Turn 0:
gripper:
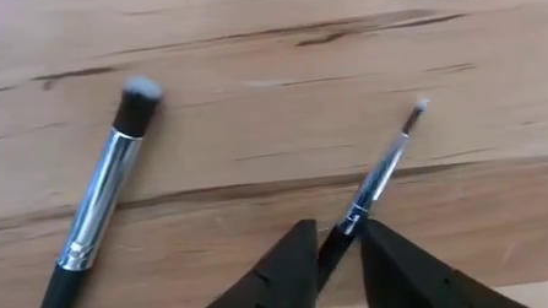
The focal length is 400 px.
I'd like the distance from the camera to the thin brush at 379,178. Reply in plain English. 4.0 inches or so.
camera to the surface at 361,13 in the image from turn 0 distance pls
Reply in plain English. The surface at 361,13 in the image from turn 0 sits about 3.5 inches away.
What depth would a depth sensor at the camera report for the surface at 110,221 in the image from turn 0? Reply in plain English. Somewhere near 4.2 inches.
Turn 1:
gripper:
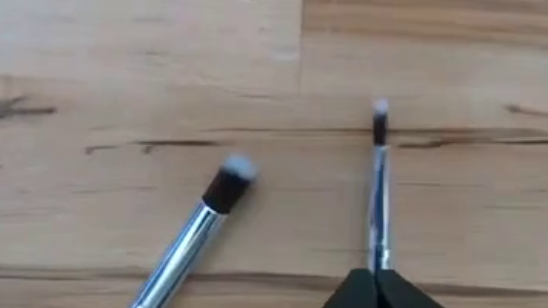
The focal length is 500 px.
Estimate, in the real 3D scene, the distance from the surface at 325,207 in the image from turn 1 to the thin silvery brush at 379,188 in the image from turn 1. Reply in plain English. It comes to 0.5 inches.
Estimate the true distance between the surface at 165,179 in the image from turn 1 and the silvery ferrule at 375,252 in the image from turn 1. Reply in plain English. I'd say 2.0 inches.
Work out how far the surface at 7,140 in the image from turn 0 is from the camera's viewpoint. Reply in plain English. About 3.8 inches from the camera.
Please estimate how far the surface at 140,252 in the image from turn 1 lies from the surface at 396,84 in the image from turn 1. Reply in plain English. Roughly 2.9 inches in a straight line.
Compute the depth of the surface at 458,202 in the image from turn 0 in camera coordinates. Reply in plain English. I'd say 4.2 inches.
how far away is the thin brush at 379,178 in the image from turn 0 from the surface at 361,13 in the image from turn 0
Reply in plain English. 1.6 inches
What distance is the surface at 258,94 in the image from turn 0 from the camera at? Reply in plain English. The camera is 3.7 inches from the surface at 258,94 in the image from turn 0.
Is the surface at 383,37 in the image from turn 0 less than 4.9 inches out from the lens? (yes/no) Yes
